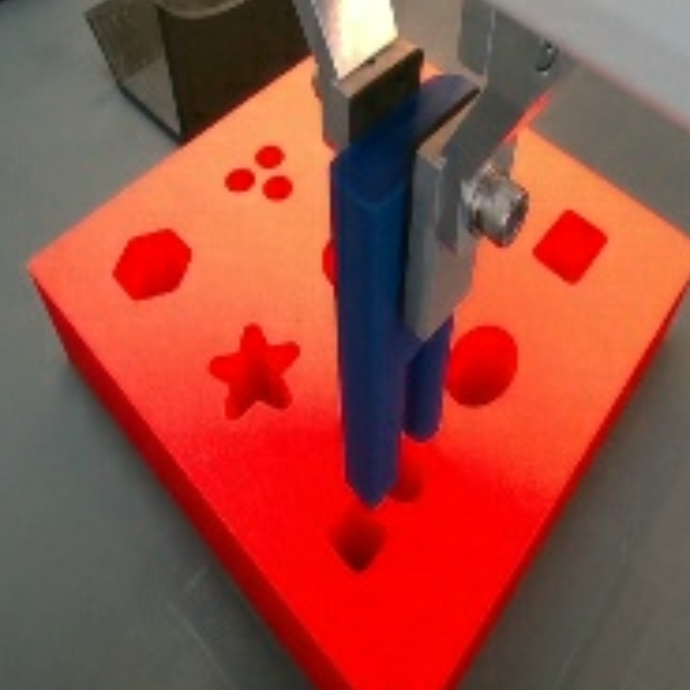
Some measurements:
The spot at [635, 31] sits 6.1 centimetres from the camera.
The straight-line distance between the spot at [635, 31] and the spot at [631, 643] is 22.9 centimetres.
The distance from the camera to the spot at [515, 298] is 26.3 centimetres.
The spot at [84, 283] has a depth from the camera of 26.9 centimetres.
